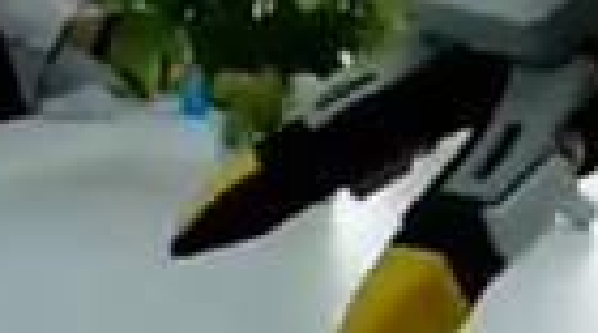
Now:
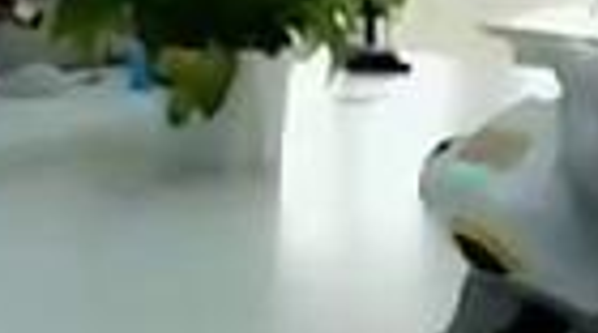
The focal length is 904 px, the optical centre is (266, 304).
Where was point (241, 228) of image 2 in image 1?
[297, 247]
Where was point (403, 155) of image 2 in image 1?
hidden
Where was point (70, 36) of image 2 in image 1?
[124, 60]
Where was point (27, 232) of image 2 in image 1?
[87, 251]
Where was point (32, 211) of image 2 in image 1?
[90, 231]
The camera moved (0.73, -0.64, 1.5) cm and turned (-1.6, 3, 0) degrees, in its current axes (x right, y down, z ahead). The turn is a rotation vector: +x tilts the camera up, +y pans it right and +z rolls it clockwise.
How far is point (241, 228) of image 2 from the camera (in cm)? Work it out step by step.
Match in image 1: (297, 247)
Lens distortion: small
With the camera's turn undone = (297, 247) rotated by (1.6, -3, 0) degrees = (250, 222)
Parallax in x = 250 − 241 = 9 px, too small to triangulate
Depth ≈ 75.2 cm
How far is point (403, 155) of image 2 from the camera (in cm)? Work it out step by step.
Match in image 1: hidden, so can't triangulate
Depth ≈ 102.9 cm
